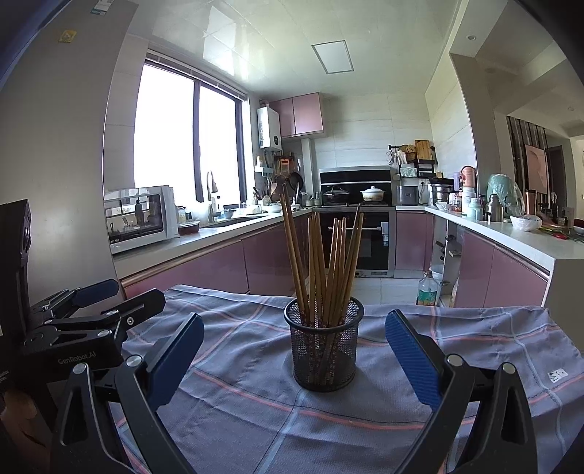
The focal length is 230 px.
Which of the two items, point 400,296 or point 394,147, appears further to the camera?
point 394,147

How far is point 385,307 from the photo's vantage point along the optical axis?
383 mm

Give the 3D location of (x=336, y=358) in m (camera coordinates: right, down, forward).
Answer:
(0.046, 0.114, 0.220)

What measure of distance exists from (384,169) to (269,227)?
1776mm

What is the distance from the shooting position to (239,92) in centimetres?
197.6

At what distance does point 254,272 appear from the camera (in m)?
1.340

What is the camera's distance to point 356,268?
2432mm

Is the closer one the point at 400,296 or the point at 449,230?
the point at 449,230

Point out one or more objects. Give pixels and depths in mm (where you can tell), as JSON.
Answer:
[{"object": "black mesh holder", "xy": [324, 346]}, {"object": "plastic bottle", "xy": [427, 288], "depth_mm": 1522}, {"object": "grey-blue checked cloth", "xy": [237, 328], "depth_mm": 372}, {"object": "oven", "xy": [365, 237]}]

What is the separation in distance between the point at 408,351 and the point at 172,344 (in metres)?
0.104

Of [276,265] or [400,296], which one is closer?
[276,265]

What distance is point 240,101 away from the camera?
6.988 feet

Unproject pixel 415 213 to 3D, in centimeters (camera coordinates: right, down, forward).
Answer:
(124.9, -39.5, 202.4)

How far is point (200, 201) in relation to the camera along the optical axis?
5.820 feet

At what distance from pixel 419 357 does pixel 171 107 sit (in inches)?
79.11

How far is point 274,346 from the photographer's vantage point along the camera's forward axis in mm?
320

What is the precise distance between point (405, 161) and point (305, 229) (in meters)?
1.515

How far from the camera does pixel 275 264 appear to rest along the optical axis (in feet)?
5.354
